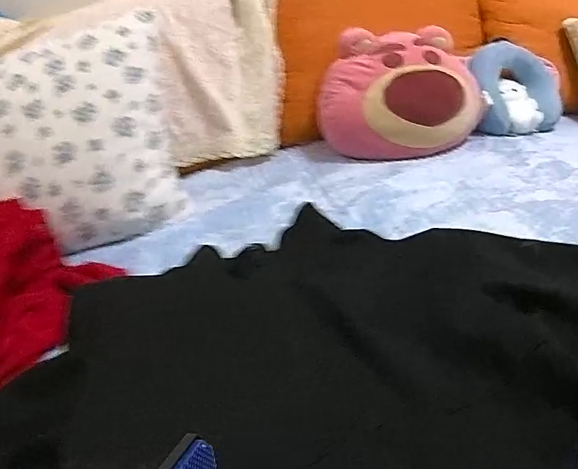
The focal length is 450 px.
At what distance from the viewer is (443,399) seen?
0.296 metres

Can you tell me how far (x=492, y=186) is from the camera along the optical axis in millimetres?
676

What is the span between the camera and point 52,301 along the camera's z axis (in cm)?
51.1

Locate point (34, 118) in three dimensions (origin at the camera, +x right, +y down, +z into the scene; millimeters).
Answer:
(-416, -198, 629)

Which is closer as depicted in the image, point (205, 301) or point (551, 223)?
point (205, 301)

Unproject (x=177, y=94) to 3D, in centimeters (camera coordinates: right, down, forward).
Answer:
(-22.6, -27.5, 84.2)

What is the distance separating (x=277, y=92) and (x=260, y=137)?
0.101 meters

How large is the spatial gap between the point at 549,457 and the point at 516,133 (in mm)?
862

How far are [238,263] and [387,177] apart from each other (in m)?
0.347

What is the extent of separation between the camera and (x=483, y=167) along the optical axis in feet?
2.472

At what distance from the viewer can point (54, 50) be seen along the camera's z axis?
65.7 centimetres

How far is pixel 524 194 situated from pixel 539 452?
1.639ft

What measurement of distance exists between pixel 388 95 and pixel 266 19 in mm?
301

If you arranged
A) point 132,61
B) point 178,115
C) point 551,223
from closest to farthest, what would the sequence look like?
point 551,223 < point 132,61 < point 178,115

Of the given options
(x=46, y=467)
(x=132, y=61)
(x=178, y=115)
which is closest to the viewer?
(x=46, y=467)

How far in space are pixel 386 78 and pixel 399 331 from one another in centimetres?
55.5

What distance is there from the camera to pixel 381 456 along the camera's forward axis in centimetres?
25.2

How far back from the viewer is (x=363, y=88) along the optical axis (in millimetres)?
786

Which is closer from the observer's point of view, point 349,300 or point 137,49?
point 349,300

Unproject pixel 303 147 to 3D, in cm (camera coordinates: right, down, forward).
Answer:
(2.7, -18.6, 96.5)

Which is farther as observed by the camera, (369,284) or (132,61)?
(132,61)

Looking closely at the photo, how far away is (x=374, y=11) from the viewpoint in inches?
35.49

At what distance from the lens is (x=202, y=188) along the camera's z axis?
84.4 centimetres
